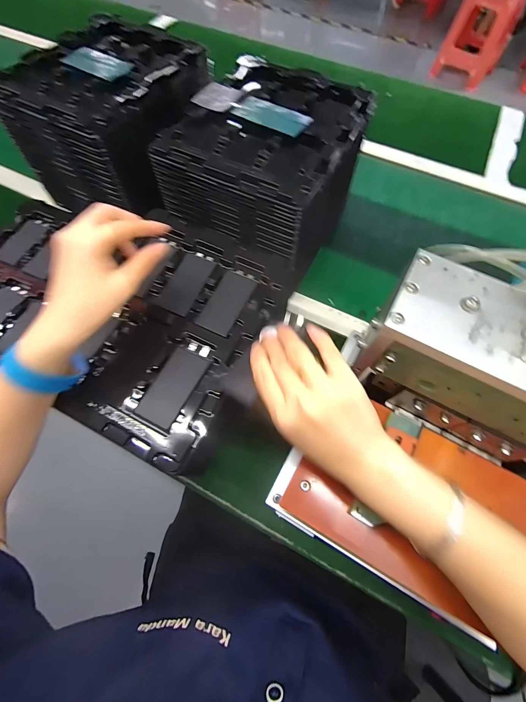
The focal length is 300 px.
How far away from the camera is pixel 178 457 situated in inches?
11.15

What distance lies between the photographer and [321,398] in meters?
0.215

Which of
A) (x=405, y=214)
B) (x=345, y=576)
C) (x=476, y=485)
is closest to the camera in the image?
(x=476, y=485)

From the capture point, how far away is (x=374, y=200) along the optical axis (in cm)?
60.9

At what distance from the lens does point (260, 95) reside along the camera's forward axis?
1.428ft

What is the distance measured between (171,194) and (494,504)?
1.723 feet

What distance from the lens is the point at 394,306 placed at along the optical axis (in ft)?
0.713

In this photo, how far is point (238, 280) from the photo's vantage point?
0.373 metres

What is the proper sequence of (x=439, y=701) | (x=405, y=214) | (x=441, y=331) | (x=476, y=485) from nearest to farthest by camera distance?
(x=441, y=331), (x=476, y=485), (x=405, y=214), (x=439, y=701)

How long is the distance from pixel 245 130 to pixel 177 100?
169mm

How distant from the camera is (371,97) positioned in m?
0.433

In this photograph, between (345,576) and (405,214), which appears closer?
(345,576)

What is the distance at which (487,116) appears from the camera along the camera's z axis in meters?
0.705

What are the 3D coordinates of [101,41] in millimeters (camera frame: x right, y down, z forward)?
(-259, -495, 482)

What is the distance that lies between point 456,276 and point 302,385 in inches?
5.64

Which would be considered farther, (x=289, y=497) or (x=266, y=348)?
(x=289, y=497)

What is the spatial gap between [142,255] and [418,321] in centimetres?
24.6

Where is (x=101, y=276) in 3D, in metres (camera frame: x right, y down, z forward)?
(-0.140, -0.065, 0.260)

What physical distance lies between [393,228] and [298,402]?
0.510 m

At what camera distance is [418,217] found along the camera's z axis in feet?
1.910

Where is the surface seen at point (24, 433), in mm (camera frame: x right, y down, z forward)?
(-230, 80, 290)

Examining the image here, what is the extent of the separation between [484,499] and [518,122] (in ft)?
2.873

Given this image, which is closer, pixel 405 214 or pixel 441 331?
pixel 441 331
